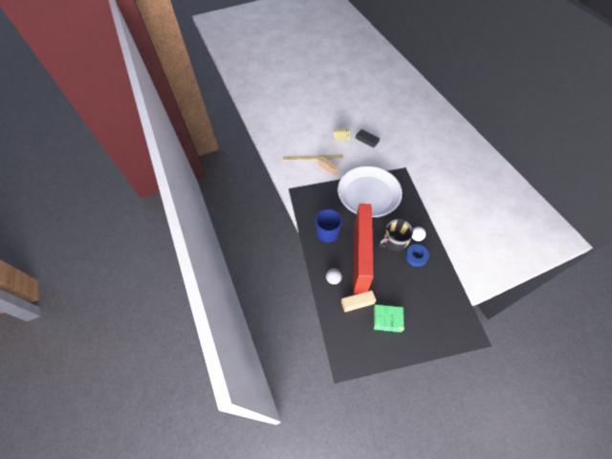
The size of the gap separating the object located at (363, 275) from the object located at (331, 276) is 3.4 cm.
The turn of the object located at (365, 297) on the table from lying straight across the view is 15°.
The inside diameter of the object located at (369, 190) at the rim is 19.2 cm.
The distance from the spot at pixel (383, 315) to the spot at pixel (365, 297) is 6.2 cm.
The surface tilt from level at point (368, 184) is 0°.
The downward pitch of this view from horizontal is 59°.
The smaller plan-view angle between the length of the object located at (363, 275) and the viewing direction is 6°.
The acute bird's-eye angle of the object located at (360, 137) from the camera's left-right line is 37°.
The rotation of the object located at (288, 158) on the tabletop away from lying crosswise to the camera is 2°.
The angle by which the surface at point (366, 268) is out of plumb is 90°.
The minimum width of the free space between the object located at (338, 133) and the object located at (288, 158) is 7.3 cm.
